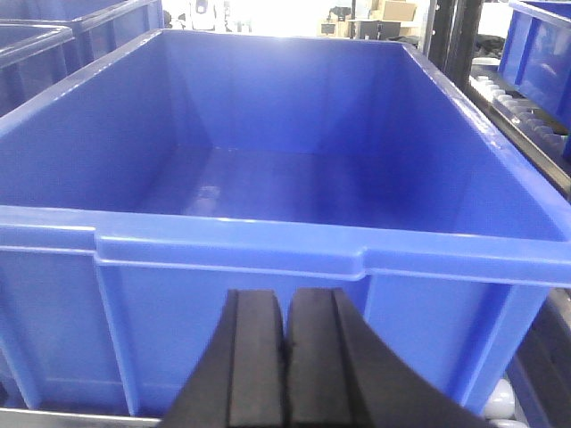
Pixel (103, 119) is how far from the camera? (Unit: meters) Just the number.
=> 0.429
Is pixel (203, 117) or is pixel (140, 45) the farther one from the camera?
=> pixel (203, 117)
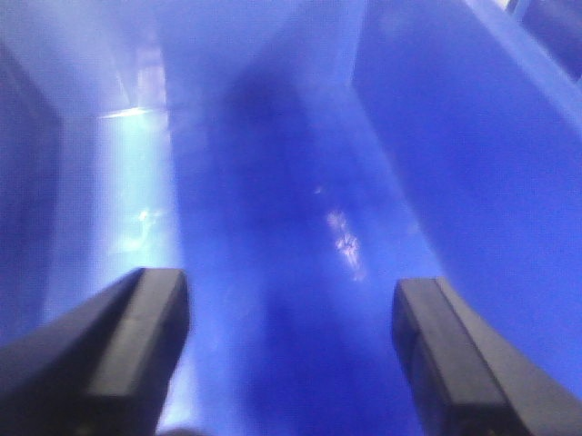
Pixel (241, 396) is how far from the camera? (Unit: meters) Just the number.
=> 0.275
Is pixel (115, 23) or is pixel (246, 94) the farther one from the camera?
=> pixel (246, 94)
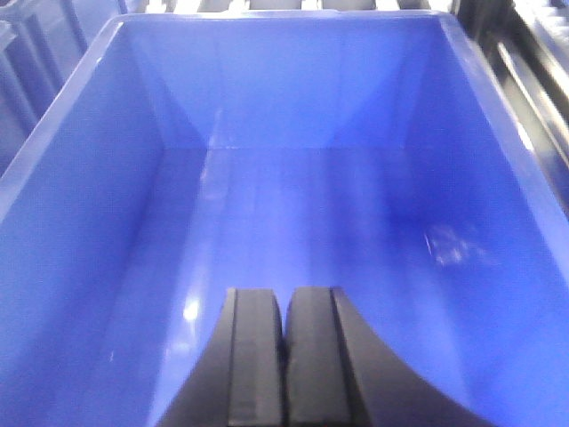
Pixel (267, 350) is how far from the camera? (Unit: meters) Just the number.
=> 0.088
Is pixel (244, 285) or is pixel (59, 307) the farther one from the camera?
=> pixel (244, 285)
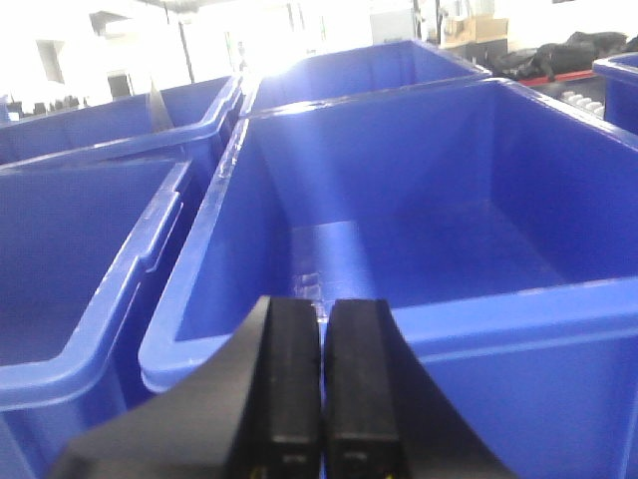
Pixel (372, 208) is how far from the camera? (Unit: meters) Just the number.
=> 0.677
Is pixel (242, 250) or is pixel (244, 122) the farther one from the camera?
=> pixel (244, 122)
